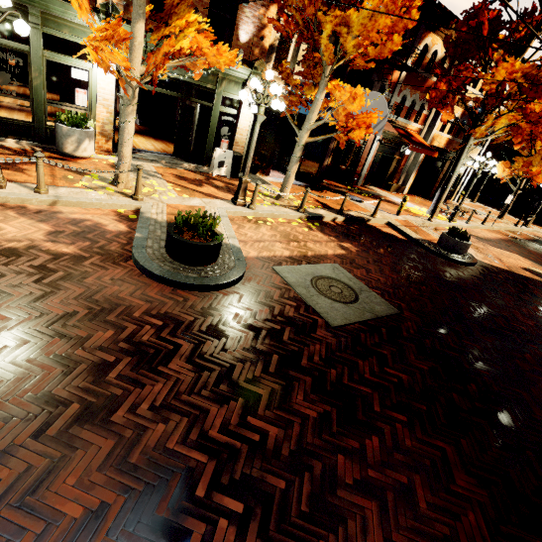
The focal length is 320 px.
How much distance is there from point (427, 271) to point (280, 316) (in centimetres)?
614

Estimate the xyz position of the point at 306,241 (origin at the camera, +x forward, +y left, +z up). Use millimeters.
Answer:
(9039, -1001, 856)

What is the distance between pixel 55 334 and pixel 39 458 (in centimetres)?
155

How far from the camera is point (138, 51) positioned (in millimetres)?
6812

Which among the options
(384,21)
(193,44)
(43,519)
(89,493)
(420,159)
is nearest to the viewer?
(43,519)

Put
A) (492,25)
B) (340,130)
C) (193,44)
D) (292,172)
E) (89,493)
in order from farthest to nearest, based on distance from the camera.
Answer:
(492,25), (292,172), (340,130), (193,44), (89,493)

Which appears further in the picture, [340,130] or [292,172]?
[292,172]

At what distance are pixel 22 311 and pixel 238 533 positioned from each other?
11.7 ft

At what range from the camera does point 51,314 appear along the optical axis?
13.2 feet

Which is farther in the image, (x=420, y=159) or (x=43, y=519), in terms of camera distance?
(x=420, y=159)

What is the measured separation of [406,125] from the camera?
1953 centimetres

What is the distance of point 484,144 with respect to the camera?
79.2ft

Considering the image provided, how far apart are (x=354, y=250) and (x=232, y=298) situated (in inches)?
204

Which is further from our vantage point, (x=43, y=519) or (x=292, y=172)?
(x=292, y=172)

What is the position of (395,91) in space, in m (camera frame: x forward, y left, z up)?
(17.46, -6.83, 9.88)

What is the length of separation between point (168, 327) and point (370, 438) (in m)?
2.93

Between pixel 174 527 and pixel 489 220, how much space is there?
25739 millimetres

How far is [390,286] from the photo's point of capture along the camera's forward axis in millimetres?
7880

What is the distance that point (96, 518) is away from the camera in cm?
244

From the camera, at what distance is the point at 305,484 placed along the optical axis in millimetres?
3136

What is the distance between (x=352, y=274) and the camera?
7854 mm

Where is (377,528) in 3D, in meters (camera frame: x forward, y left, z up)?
(2.98, -0.96, -2.35)

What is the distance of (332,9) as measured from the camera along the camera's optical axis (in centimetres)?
797
